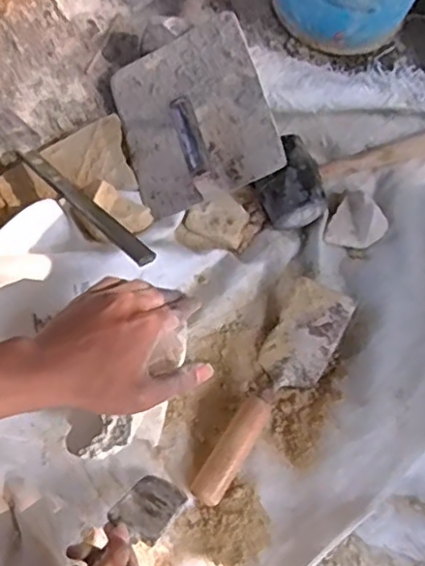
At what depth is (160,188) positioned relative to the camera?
75.2 cm

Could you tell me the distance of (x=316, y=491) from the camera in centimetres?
66.2

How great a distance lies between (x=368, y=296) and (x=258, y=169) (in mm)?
191

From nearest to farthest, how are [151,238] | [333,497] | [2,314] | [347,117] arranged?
[2,314]
[333,497]
[151,238]
[347,117]

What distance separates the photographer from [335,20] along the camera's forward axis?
835mm

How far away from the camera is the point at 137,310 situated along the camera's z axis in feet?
1.55

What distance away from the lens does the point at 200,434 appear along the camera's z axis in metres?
0.68

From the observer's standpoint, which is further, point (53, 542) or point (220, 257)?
point (220, 257)

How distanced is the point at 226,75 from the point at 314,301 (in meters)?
0.28

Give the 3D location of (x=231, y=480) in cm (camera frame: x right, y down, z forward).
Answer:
(1.8, 20.9, 64.8)

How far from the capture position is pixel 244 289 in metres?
0.73

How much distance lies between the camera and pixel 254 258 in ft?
2.47

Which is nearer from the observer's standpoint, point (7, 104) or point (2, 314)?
point (2, 314)

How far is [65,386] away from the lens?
0.43 meters

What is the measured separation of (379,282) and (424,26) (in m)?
0.38

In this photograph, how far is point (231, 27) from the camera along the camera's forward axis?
0.77 m

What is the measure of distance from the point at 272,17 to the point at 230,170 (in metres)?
0.28

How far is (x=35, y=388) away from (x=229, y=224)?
388 mm

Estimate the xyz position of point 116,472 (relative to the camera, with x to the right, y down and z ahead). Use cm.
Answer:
(-10.2, 20.1, 63.3)

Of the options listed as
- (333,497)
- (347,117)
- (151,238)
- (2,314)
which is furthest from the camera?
(347,117)

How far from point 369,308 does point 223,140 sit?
253mm

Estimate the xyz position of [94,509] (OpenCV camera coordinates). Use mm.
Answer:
(-122, 236, 615)
